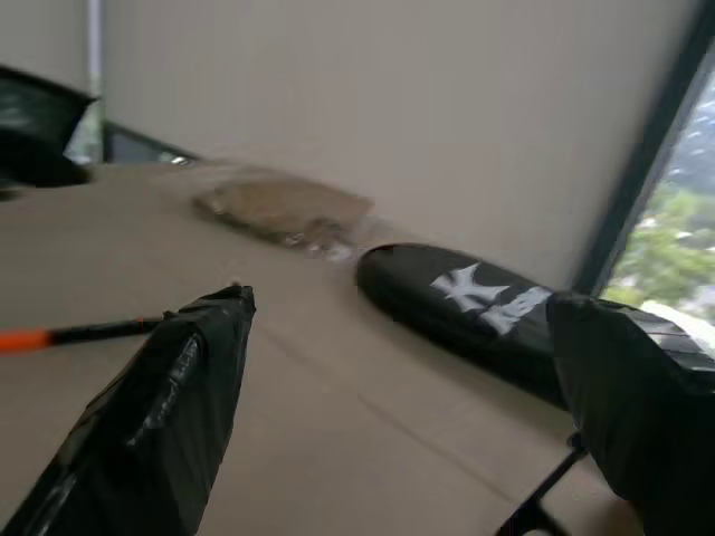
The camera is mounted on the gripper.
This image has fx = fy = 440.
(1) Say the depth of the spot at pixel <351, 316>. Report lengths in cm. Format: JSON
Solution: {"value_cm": 42.4}
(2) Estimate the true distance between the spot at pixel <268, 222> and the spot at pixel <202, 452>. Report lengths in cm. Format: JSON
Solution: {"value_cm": 44.8}
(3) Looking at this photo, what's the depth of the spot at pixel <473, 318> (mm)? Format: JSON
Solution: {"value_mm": 373}
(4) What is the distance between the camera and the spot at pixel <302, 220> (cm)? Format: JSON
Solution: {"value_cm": 51.3}
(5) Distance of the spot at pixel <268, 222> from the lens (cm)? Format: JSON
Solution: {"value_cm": 50.6}
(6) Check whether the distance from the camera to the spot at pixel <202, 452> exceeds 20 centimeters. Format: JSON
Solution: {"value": false}
